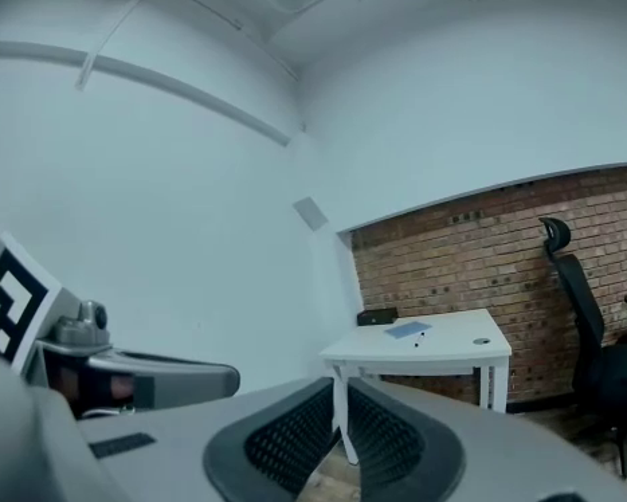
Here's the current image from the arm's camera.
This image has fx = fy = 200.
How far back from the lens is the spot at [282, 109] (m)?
around 1.46 m

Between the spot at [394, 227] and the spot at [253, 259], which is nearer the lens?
the spot at [253, 259]

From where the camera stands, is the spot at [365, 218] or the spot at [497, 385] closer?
the spot at [497, 385]

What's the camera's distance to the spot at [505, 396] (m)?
around 0.42 m

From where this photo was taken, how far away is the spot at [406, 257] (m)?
around 1.25 m

